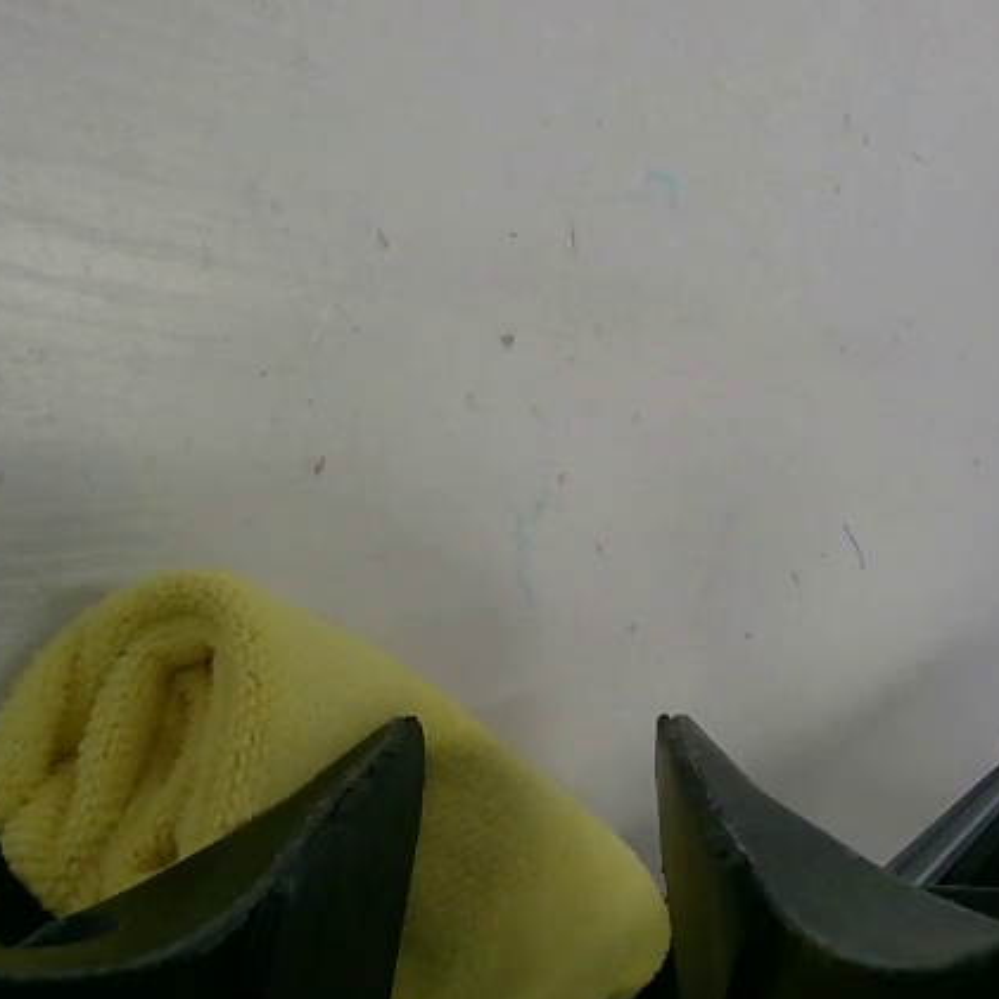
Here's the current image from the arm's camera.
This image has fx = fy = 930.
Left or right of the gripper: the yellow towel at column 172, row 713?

Left.

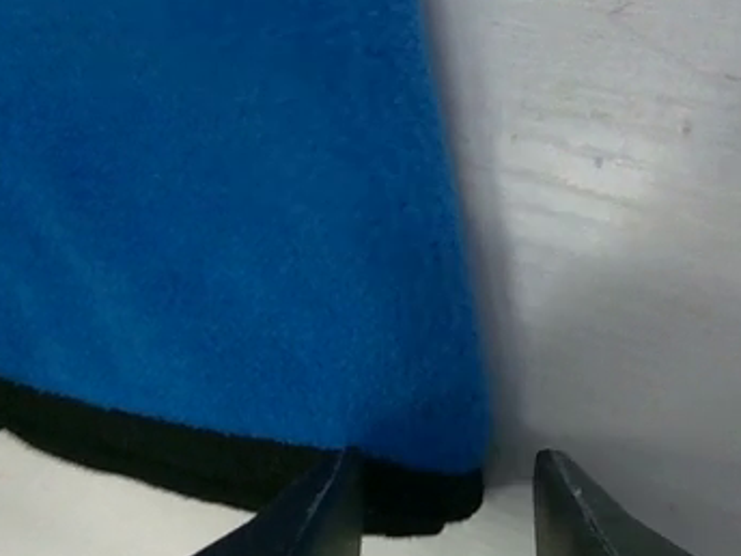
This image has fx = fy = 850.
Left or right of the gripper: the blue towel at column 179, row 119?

Left.

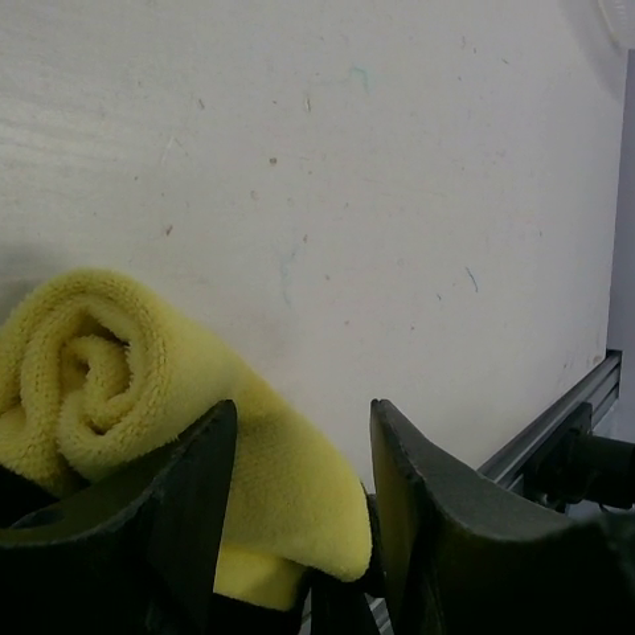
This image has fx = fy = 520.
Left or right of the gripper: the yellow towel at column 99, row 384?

Left.

